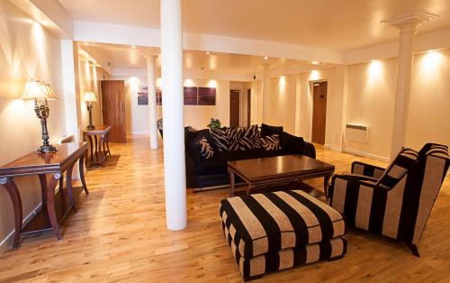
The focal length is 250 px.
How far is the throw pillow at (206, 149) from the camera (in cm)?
383.2
